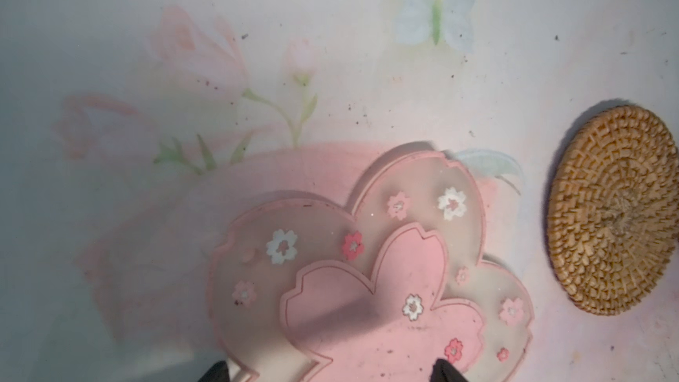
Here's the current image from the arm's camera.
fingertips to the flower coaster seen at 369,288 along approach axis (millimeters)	21
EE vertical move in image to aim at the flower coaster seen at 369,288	up
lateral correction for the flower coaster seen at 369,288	right
